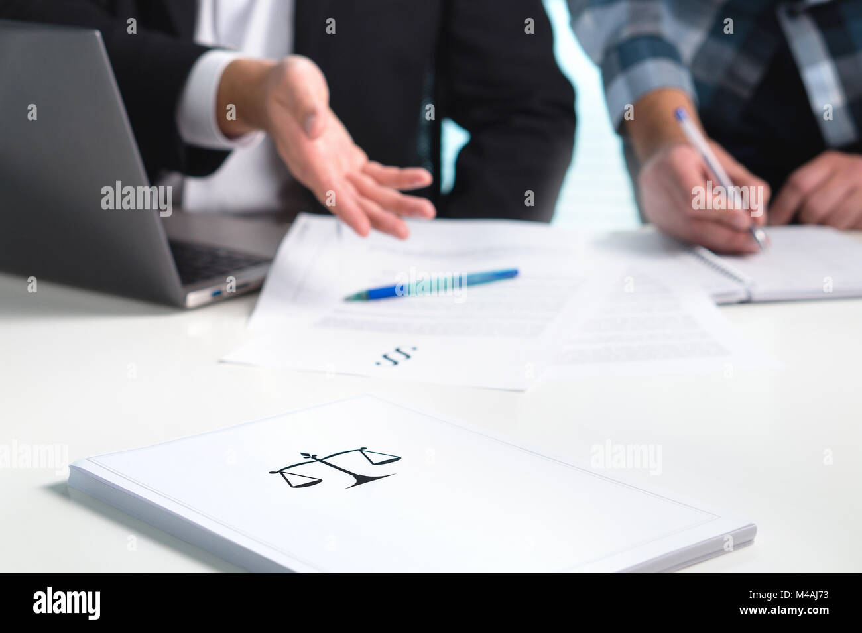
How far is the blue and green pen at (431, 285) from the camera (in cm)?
68.8
